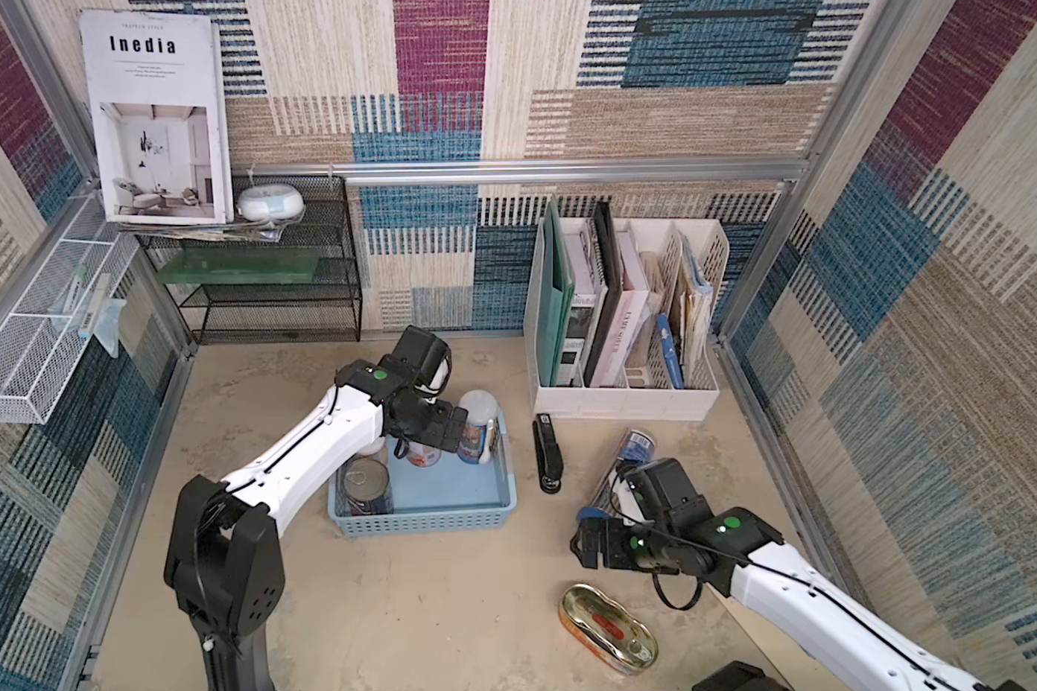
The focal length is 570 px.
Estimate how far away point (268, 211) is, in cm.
87.5
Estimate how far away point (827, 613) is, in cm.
49.0
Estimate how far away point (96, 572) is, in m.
0.946
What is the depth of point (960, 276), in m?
0.707
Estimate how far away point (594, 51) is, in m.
0.830
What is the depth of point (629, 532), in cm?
73.1
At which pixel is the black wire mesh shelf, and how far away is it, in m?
(325, 309), 1.214 m
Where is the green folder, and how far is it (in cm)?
(556, 285), 86.4 cm
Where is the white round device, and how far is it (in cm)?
(280, 201), 88.3 cm
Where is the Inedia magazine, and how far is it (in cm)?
(161, 104), 78.1 cm
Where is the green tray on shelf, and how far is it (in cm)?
(253, 264), 107.3 cm
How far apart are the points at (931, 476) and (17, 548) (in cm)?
123.9
